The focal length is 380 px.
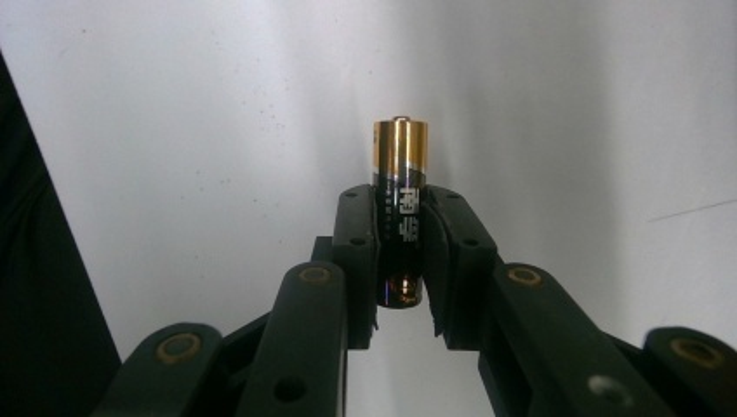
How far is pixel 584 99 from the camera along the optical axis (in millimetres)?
134

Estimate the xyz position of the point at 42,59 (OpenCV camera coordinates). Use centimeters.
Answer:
(-11.1, -5.1, 12.9)

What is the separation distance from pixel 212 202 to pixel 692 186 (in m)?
0.178

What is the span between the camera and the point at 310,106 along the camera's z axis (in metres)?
0.133

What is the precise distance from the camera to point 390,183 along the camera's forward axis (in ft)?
0.314

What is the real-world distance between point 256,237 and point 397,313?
0.202 feet

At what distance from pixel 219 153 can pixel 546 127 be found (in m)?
0.118

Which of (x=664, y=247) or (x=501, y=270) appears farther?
(x=664, y=247)

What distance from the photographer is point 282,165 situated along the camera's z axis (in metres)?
0.136

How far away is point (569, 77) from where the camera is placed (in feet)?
0.434

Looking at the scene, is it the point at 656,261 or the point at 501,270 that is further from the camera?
the point at 656,261

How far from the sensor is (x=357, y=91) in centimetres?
13.2

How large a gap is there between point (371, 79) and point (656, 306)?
0.467 feet

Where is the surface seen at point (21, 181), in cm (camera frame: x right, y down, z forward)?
(-20.9, -1.6, 22.7)

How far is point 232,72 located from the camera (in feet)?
0.427

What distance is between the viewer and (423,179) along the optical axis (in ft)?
0.319

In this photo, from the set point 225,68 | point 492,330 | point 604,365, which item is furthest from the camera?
point 225,68

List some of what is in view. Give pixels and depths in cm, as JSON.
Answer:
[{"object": "black-and-gold cylindrical battery", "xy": [400, 212], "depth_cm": 9.7}]
